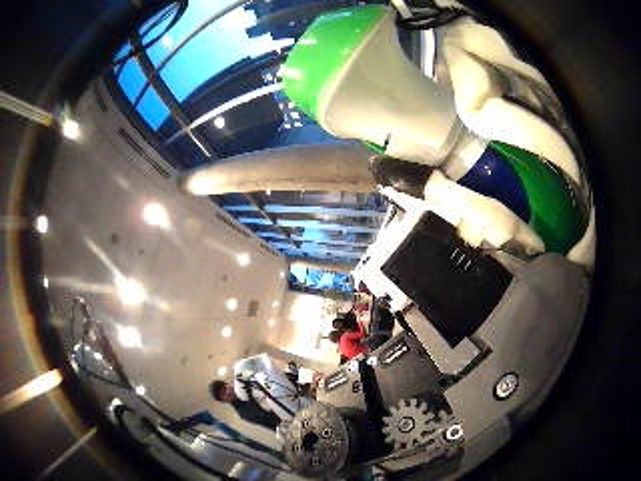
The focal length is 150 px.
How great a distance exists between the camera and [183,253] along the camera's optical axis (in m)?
2.548

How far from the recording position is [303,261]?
6.504 m

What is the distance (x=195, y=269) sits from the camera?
2.823 metres

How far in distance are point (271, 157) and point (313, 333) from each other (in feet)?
19.643

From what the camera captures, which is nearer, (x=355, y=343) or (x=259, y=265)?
(x=355, y=343)

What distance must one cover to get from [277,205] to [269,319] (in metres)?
4.556

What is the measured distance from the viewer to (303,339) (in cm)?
526.5

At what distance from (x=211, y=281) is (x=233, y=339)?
205.9 centimetres

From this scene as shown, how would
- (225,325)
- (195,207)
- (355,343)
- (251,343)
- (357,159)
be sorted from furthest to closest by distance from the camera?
(251,343) > (225,325) > (195,207) > (355,343) > (357,159)

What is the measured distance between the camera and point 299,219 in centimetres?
412.6

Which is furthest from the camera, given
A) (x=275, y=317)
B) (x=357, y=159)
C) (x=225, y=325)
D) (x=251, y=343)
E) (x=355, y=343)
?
(x=275, y=317)

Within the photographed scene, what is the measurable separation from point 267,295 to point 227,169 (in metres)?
4.816

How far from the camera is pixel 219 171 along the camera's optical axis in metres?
1.850

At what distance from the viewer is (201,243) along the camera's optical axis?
9.839 ft

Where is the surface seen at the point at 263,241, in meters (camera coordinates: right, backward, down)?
(-1.954, -5.198, 0.135)

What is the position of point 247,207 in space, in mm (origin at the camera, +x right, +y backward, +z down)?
(-1822, -3637, -773)

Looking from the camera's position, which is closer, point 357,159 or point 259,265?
point 357,159

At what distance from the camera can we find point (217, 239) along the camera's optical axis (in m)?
3.455

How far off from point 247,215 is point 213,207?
1050 mm

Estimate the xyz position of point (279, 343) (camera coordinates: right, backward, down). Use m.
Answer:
(-1.603, -5.321, 4.322)

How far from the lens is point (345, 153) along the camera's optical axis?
1438 mm

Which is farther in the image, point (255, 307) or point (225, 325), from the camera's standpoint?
point (255, 307)

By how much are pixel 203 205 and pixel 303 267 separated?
452.4cm
